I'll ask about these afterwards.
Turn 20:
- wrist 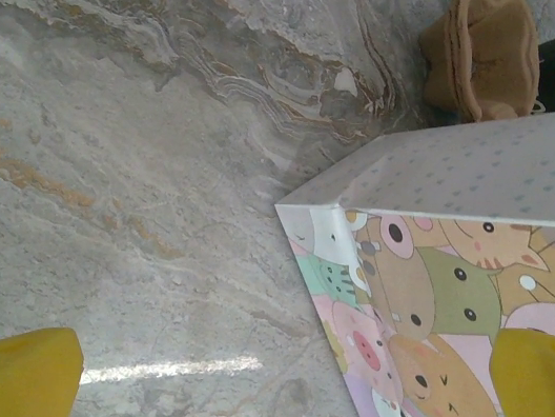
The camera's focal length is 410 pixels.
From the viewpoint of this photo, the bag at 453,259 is 159 mm away.
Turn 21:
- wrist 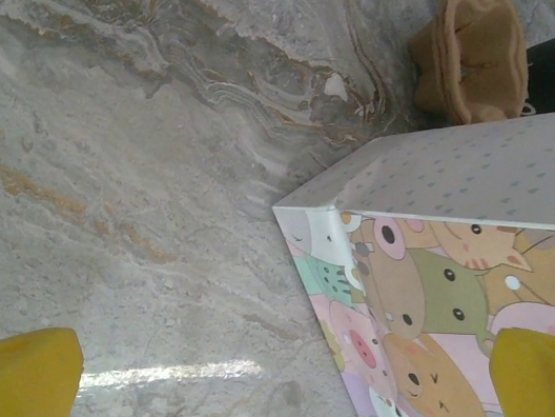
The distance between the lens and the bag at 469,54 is 347 mm.
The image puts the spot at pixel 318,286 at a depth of 259 mm.
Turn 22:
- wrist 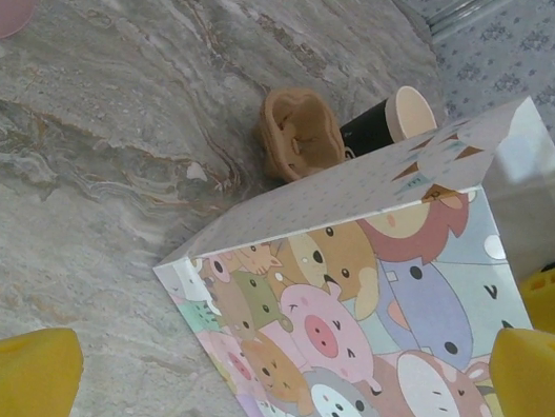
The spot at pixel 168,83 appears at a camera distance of 393 mm.
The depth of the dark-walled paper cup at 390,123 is 457 mm.
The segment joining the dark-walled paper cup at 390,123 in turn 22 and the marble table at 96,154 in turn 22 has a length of 305 mm.
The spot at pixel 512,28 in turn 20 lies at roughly 323 mm from the camera.
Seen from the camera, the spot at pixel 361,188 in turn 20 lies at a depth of 215 mm.
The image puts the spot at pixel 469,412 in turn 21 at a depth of 190 mm.
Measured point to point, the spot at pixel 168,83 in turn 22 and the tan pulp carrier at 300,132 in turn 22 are 159 mm apart.
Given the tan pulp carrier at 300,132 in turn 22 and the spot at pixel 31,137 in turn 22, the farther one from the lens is the tan pulp carrier at 300,132 in turn 22.
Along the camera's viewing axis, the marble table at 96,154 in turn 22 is 332 mm out.
